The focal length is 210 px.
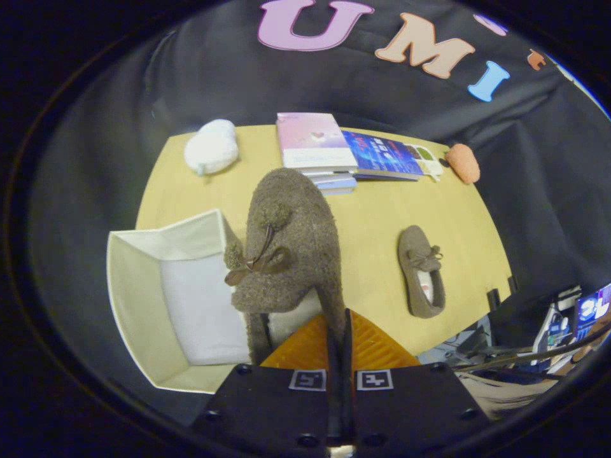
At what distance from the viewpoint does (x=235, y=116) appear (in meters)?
0.642

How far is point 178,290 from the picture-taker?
0.346 meters

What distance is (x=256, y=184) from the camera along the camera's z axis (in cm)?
48.1

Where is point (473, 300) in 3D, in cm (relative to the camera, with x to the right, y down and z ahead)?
(44.8, 22.6, 40.1)

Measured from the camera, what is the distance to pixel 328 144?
17.90 inches

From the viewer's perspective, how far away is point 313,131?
0.475 meters

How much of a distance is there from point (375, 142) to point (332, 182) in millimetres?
236

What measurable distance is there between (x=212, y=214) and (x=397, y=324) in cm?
41.0

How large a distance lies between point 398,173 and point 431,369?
0.561 meters

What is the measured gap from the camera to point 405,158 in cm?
56.4

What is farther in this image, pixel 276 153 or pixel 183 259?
pixel 276 153

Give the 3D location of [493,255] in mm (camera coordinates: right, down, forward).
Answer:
(637, 99, 496)

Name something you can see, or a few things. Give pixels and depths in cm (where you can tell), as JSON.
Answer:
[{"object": "wooden table", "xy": [377, 216], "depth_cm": 48.9}, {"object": "open white fabric storage box", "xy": [141, 299]}, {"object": "bow", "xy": [271, 261]}]

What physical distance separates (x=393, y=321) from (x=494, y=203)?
112.9 cm

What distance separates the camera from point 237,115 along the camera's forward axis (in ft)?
2.100

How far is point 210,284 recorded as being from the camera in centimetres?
36.4

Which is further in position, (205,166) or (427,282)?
(205,166)
